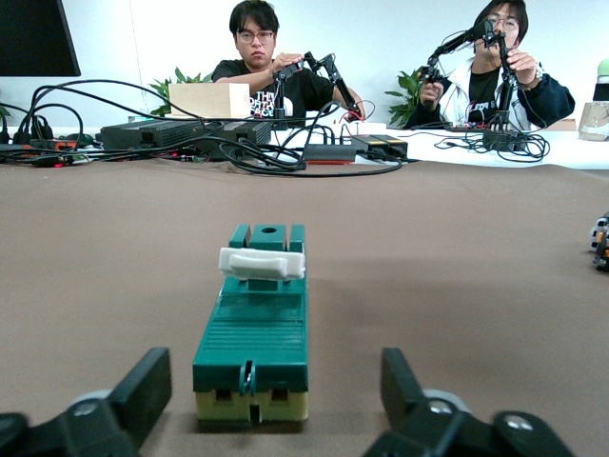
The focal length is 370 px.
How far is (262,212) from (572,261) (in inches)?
11.10

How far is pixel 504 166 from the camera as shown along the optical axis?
67.0 centimetres

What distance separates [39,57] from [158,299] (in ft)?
2.464

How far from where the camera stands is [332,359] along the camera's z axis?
18.2 centimetres

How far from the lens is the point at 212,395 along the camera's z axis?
14.1 cm

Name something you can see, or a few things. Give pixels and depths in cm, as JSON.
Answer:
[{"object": "switch", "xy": [255, 323], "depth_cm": 15.9}]

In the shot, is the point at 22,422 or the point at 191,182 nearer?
the point at 22,422

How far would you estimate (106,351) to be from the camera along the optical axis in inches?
7.35

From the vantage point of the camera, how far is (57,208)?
407 millimetres

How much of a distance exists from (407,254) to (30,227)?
0.353m

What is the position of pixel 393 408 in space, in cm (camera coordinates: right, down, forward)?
(3.0, 6.2, 12.9)

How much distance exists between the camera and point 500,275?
10.40 inches

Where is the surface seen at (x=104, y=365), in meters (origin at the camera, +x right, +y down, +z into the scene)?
(-0.099, 0.064, 0.178)

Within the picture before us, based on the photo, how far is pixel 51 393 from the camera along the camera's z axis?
16.1cm

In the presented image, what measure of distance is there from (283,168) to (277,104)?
882mm

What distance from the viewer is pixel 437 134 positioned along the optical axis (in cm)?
112.6

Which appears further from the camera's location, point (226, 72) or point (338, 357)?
point (226, 72)

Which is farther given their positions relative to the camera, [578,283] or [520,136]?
[520,136]
